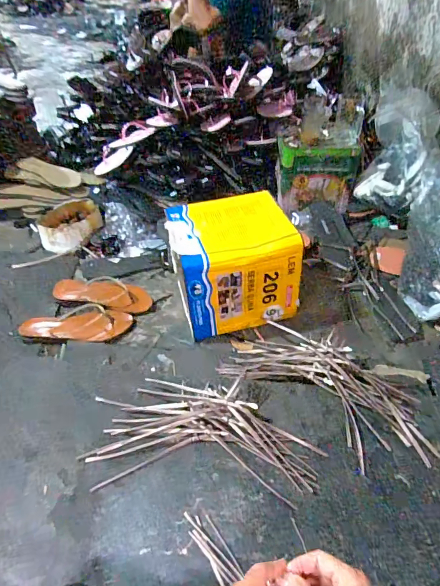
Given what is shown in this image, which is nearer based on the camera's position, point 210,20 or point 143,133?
point 143,133

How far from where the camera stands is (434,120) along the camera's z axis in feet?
3.731

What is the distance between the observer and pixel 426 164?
1.116 meters

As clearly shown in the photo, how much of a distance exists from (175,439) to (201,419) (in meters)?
0.057

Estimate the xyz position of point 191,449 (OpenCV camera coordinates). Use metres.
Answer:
(-0.048, 0.270, 0.664)

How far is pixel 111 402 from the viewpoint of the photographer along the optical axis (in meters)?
0.749

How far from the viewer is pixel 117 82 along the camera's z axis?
1.470 m

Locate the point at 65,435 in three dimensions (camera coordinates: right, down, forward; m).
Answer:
(-0.280, 0.259, 0.700)

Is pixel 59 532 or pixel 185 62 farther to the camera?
pixel 185 62

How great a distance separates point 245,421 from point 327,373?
19.5 centimetres

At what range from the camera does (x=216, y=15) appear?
64.93 inches

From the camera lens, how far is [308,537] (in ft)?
1.881

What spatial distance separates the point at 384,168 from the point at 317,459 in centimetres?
95.2

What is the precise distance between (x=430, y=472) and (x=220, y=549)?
1.204 ft

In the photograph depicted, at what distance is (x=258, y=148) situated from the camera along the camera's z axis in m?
1.339

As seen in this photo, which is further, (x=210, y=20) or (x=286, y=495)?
(x=210, y=20)

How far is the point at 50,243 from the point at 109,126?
0.725 metres

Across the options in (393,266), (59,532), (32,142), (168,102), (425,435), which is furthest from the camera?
(32,142)

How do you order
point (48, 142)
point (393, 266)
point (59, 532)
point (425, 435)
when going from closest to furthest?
point (59, 532), point (425, 435), point (393, 266), point (48, 142)

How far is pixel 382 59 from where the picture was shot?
1.527 metres

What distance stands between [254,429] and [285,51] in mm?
2061

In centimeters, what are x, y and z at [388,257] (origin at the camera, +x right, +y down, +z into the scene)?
(47.6, -10.0, 109.1)

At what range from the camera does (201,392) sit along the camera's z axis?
0.734 meters
